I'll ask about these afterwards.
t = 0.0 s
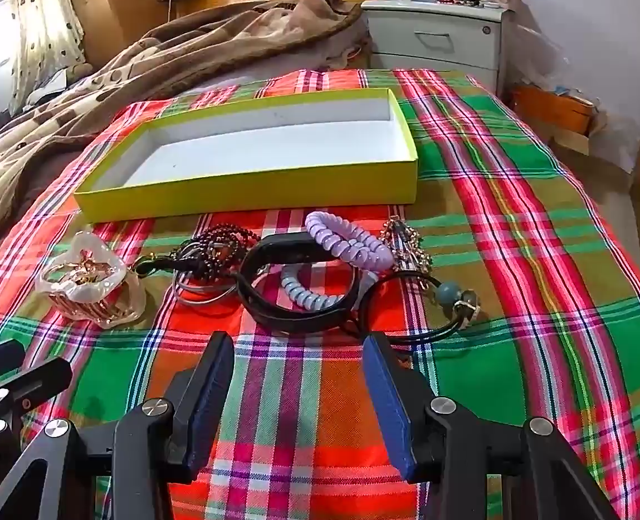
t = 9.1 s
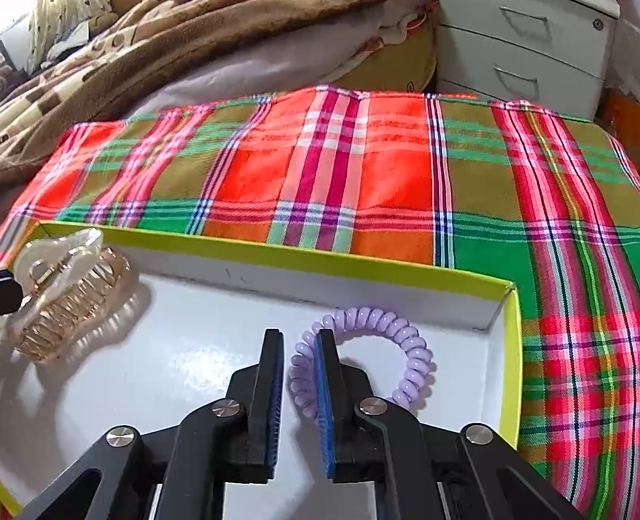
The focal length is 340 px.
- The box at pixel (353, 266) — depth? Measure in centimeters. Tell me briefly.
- Approximately 12.6 cm.
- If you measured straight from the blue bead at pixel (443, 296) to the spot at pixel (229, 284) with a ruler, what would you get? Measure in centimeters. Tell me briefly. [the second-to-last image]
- I get 11.6 cm.
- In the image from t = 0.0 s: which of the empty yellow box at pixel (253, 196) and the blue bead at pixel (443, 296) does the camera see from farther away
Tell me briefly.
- The empty yellow box, it's more distant.
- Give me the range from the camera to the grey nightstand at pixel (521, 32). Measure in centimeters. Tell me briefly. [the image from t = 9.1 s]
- It's 47.9 cm away.
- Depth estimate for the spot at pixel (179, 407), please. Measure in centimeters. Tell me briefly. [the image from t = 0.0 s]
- About 7.5 cm from the camera.
